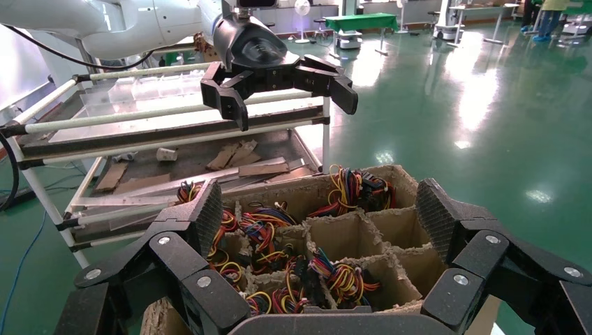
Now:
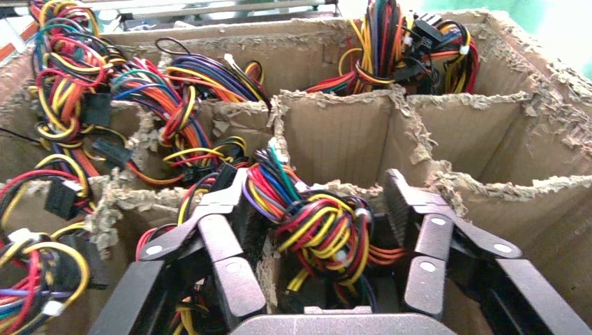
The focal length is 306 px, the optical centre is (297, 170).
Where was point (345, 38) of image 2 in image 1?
[329, 185]
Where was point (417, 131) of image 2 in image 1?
[373, 230]
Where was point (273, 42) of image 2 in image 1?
[293, 191]
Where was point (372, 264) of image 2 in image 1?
[365, 290]
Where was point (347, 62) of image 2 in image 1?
[332, 196]
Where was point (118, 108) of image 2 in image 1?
[227, 236]
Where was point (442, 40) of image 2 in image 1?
[375, 186]
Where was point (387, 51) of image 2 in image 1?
[353, 194]
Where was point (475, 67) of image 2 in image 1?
[393, 192]
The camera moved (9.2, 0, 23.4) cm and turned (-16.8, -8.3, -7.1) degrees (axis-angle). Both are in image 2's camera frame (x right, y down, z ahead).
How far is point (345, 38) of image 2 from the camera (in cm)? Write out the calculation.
Same point in image 1: (329, 185)
Lens distortion: small
Without the rotation = (329, 185) rotated by (16.8, 8.3, 7.1) degrees = (380, 100)
Shift in y = 100 − 38 = 62 px
Pixels from centre = 100 − 170 = -70 px
Depth = (focal length × move down − pixels from centre × move ahead) / shift = (306 × 0 − (-70) × 23.4) / 62 = (0 − (-1638)) / 62 = 1638 / 62 = 26.4 cm
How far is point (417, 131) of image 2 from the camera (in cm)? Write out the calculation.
Same point in image 1: (373, 230)
Lens distortion: small
Without the rotation = (373, 230) rotated by (16.8, 8.3, 7.1) degrees = (418, 152)
Shift in y = 152 − 131 = 21 px
Pixels from centre = 152 − 170 = -18 px
Depth = (focal length × move down − pixels from centre × move ahead) / shift = (306 × 0 − (-18) × 23.4) / 21 = (0 − (-421.2)) / 21 = 421.2 / 21 = 20.1 cm
